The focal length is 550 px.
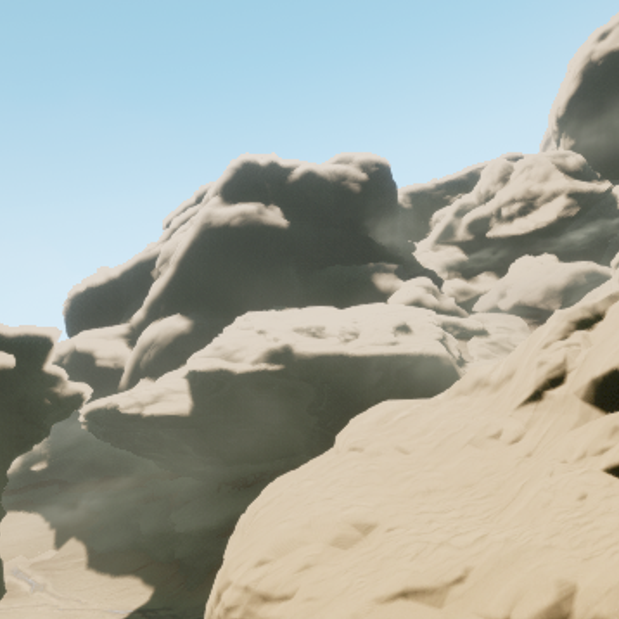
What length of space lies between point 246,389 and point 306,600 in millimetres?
35306

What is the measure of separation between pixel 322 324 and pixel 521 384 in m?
35.6

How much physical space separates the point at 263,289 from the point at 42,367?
46165mm

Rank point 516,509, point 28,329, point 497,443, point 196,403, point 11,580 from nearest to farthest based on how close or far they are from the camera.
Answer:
point 516,509, point 497,443, point 28,329, point 196,403, point 11,580

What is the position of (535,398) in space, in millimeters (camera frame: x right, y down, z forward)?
(7732, 3088, 18385)

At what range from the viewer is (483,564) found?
11.8 m

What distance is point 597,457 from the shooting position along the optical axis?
1439cm

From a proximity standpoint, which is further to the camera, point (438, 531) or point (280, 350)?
point (280, 350)

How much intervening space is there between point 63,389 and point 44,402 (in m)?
1.79

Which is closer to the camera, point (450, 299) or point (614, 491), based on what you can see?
point (614, 491)

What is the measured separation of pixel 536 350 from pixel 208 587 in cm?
3789

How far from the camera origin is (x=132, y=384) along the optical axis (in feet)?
240

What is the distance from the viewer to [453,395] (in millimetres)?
22666

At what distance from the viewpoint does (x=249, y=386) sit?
158 ft

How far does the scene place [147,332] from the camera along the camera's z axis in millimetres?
75317

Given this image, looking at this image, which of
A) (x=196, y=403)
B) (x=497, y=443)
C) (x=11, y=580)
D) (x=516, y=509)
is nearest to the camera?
(x=516, y=509)

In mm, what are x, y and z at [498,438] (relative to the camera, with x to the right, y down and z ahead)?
(6320, 4325, 17855)

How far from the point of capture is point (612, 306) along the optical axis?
19768 millimetres

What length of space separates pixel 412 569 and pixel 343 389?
3522 centimetres

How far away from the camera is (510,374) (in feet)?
68.9

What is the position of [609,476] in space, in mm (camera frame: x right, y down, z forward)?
(7739, 4322, 13638)
